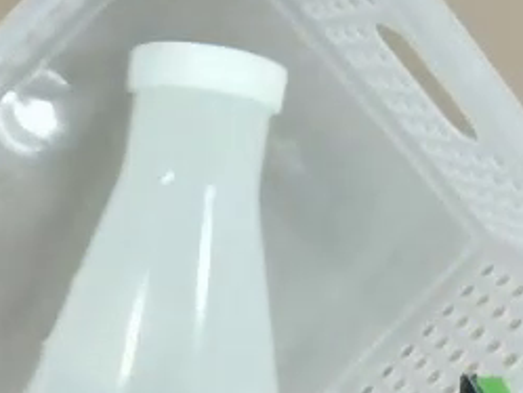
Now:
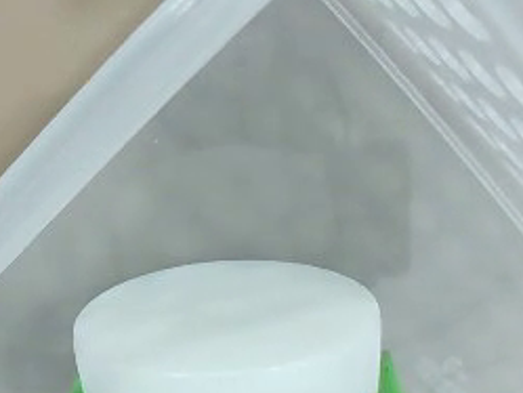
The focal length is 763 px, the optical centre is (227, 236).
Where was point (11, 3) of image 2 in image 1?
out of view
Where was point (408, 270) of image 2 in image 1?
hidden
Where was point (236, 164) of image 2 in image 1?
[164, 17]
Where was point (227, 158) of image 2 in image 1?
[160, 14]
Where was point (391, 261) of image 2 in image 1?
hidden
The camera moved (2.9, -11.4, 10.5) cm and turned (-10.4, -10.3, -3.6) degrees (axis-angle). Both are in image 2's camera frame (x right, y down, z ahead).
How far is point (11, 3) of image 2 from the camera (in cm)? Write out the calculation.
Same point in image 1: out of view, so can't triangulate
Estimated depth ≈ 13.3 cm
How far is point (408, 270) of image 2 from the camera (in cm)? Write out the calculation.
Same point in image 1: hidden, so can't triangulate
Estimated depth ≈ 15.6 cm
